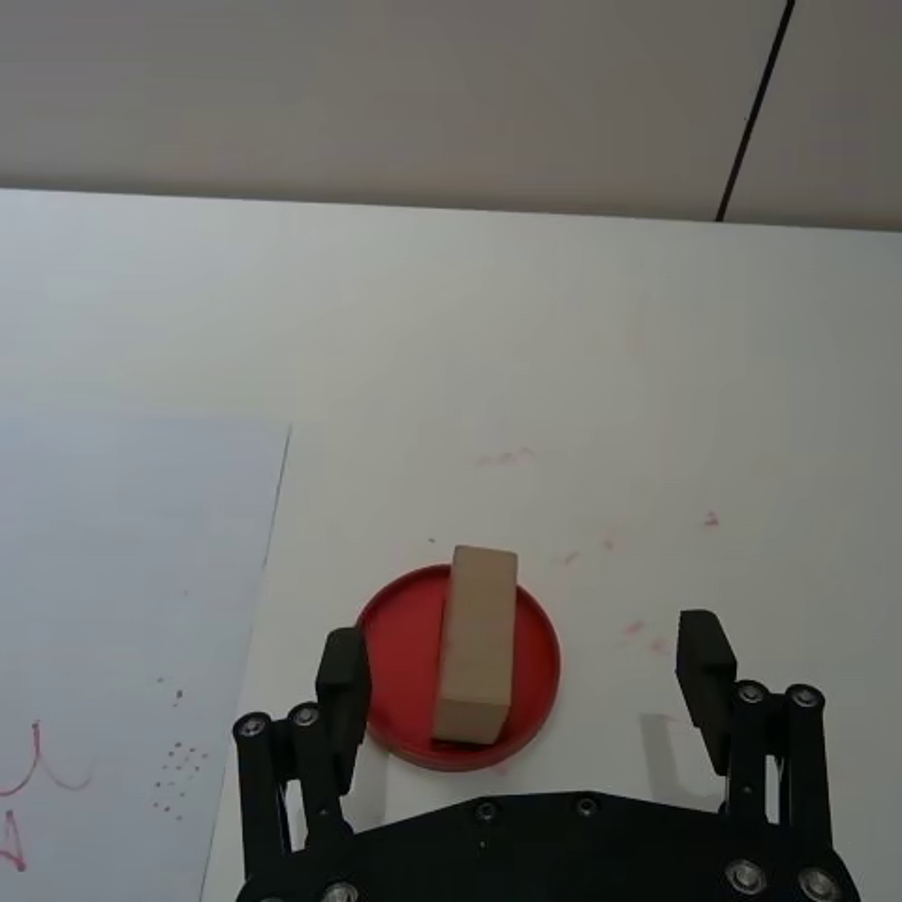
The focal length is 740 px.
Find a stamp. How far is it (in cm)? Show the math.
Location: (472, 645)
Edge pixels: (469, 743), (488, 549)
Size in pixels = sqrt((488 - 469)^2 + (743 - 549)^2) = 195 px
Actual size: about 5.3 cm
Depth = focal length * actual size / size in pixels = 740 * 5.3 / 195 = 20.1 cm
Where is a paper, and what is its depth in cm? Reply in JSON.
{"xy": [76, 566], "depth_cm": 23.9}
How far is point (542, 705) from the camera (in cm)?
21.8
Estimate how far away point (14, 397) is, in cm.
27.8
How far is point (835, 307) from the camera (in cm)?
38.5
